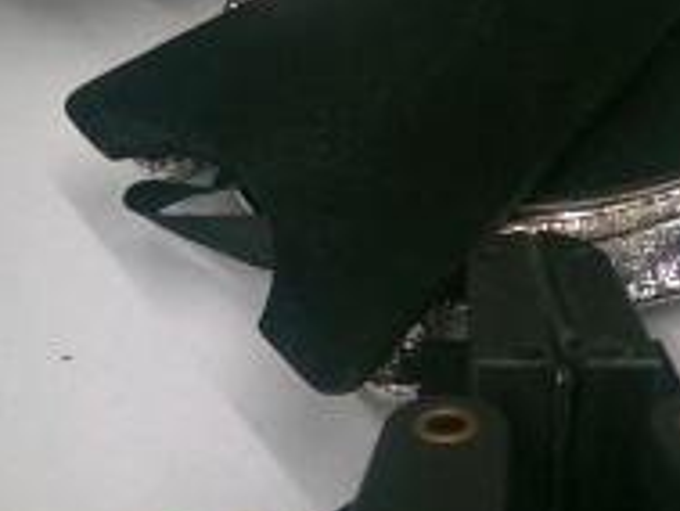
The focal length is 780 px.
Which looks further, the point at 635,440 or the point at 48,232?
the point at 48,232

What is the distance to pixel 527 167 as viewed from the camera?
9.8 cm

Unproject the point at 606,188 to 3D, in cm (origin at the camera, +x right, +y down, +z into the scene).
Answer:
(3.5, -0.9, 9.7)

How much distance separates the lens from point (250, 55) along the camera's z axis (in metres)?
0.114

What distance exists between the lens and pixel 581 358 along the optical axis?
0.068 metres

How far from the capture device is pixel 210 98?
0.358 ft

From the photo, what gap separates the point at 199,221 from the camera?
117 millimetres

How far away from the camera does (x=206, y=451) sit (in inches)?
4.36

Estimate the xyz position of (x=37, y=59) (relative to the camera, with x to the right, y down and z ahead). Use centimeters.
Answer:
(-5.5, -3.7, 15.5)

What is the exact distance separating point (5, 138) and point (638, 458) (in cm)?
12.3

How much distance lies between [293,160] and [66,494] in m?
0.055

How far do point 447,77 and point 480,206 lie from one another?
0.93 inches

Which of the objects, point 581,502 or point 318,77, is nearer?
point 581,502

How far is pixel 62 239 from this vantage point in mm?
133

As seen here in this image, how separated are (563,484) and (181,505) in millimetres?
57

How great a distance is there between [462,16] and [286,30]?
2.7 centimetres

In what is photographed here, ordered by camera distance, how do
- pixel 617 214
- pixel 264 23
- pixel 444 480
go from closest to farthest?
pixel 444 480 → pixel 617 214 → pixel 264 23

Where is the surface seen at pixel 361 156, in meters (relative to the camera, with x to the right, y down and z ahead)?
(0.003, -0.013, 0.102)

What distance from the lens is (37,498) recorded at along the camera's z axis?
112 millimetres

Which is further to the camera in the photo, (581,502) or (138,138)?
(138,138)

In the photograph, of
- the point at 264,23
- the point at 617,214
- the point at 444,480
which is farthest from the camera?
the point at 264,23

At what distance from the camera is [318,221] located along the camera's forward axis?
0.098m

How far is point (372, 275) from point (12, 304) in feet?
0.213
